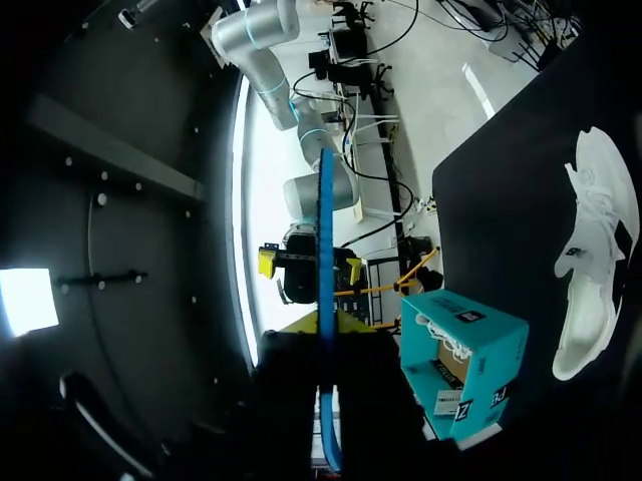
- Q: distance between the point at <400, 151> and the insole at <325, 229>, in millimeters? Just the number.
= 3087
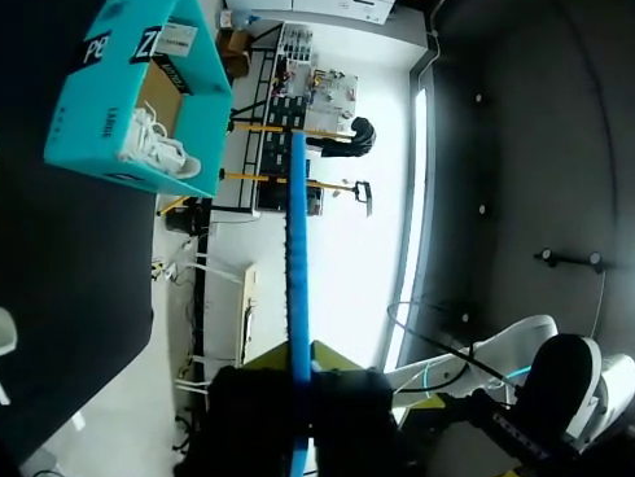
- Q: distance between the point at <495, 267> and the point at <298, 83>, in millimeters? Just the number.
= 3186
